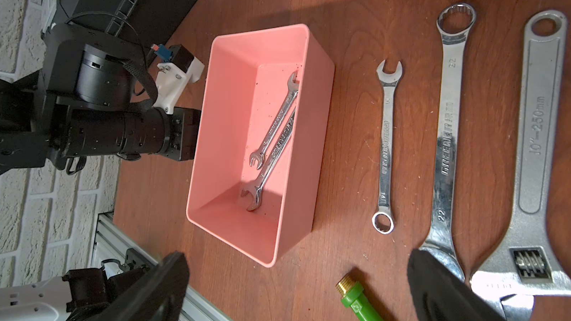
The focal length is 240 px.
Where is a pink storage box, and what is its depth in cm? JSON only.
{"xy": [254, 60], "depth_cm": 36.8}
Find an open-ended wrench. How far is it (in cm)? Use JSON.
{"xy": [521, 272], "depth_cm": 19.2}
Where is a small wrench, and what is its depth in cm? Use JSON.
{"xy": [388, 79], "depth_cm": 27.0}
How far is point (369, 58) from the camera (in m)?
0.29
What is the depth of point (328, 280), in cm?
29.2
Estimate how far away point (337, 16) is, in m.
0.32
